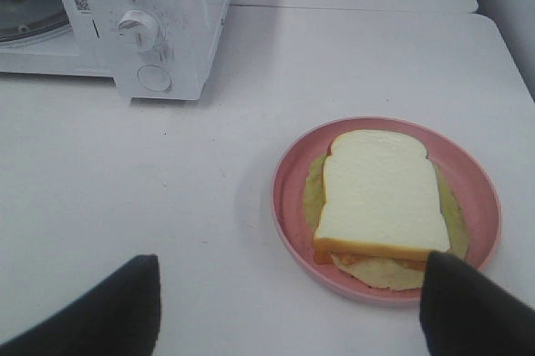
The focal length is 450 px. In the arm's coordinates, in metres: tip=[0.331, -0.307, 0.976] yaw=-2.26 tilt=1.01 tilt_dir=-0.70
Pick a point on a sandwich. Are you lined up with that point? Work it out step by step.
Sandwich: at (382, 196)
Going straight down, the gripper lands: below the picture
Error right in the picture ≈ 0.088 m
Error up in the picture ≈ 0.168 m
Picture right, in the arm's axes = (cos(yaw), sin(yaw)) = (cos(-2.26), sin(-2.26)) = (-0.636, -0.772)
Picture up, in the arm's axes = (-sin(yaw), cos(yaw)) = (0.772, -0.636)
Move = error right × picture right + error up × picture up = 0.088 × (-0.636, -0.772) + 0.168 × (0.772, -0.636) = (0.074, -0.175) m
New position = tip + move = (0.331, -0.307) + (0.074, -0.175) = (0.405, -0.482) m
Length of the move = √(0.074² + (-0.175)²) = 0.190 m
Lined up (within 0.02 m)? 0.190 ≥ 0.02, so no
